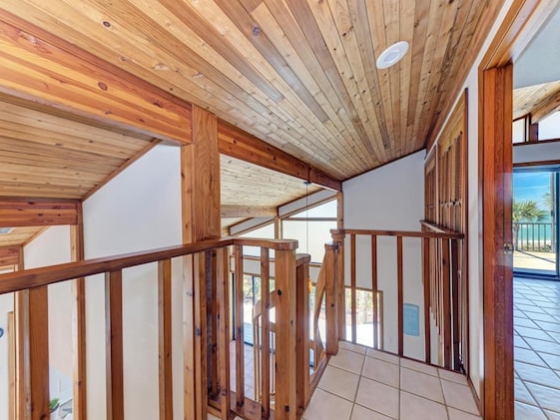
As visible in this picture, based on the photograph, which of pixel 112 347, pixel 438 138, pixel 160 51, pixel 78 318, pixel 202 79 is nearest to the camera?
pixel 112 347

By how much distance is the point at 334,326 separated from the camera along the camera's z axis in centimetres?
188

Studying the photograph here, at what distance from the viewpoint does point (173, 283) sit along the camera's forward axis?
1.80 meters

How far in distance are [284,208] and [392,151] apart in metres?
2.92

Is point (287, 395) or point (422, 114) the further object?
point (422, 114)

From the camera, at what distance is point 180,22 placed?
1.02 meters

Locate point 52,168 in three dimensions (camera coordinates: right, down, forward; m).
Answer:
(-1.75, -0.32, 1.92)

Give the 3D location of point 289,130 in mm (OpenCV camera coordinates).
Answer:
(96, -739, 2261)

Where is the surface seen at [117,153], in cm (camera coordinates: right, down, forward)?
(-134, -47, 206)

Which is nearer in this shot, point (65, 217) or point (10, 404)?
point (65, 217)

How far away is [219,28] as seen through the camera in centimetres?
108

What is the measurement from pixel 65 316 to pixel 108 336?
8.49 feet

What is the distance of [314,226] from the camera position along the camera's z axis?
614 cm

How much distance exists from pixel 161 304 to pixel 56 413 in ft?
15.5

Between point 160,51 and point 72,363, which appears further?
point 72,363

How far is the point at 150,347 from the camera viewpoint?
77.6 inches

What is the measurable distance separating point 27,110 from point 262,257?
1531 mm

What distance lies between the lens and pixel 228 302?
1.48 metres

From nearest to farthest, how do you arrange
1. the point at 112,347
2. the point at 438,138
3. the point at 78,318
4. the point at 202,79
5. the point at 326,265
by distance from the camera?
the point at 112,347 → the point at 202,79 → the point at 326,265 → the point at 78,318 → the point at 438,138

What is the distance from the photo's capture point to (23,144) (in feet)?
5.24

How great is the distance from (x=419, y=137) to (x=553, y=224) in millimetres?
2975

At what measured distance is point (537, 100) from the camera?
11.9 ft

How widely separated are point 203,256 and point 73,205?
6.12 ft
